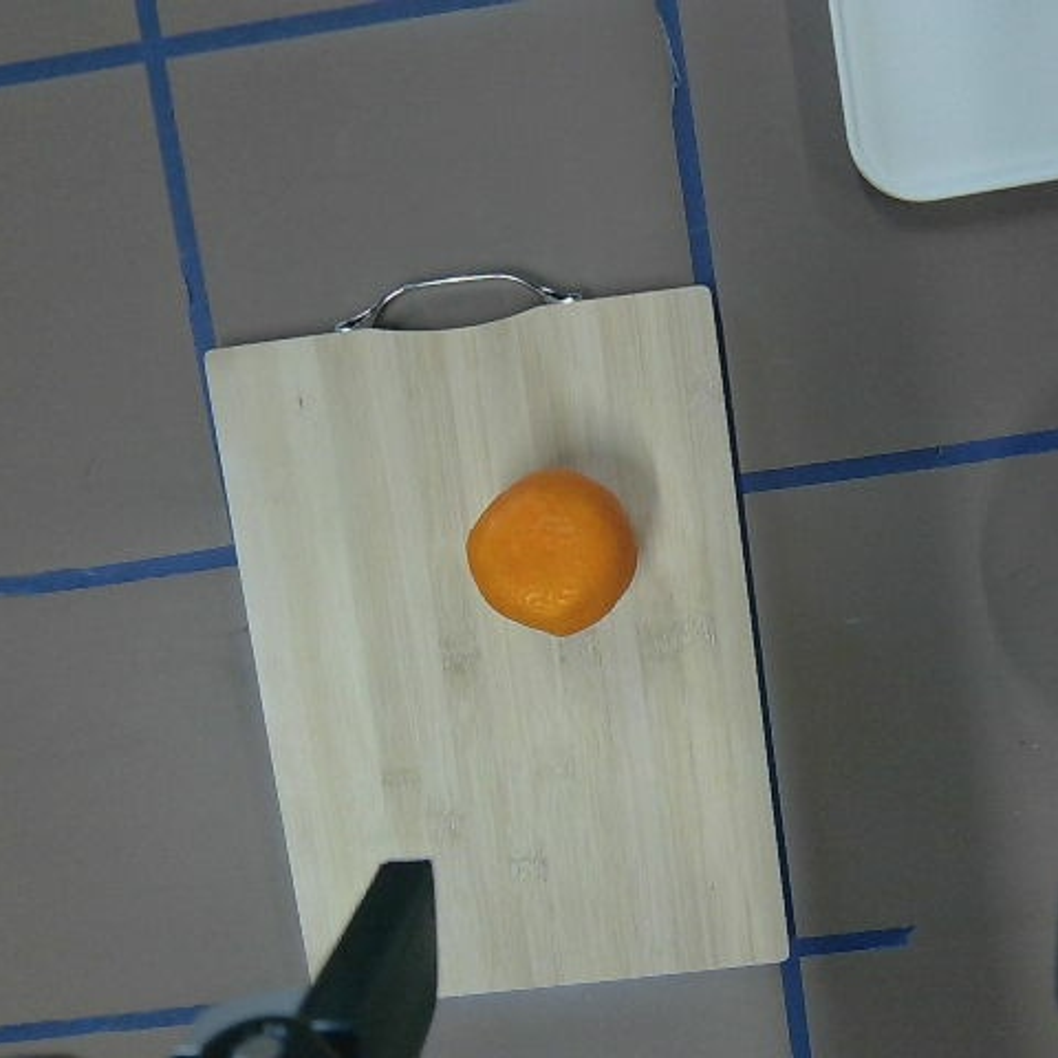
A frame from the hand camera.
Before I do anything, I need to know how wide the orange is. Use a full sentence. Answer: The real width of the orange is roughly 2.9 inches.
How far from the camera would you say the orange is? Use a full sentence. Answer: The distance from the camera to the orange is 16.9 inches.
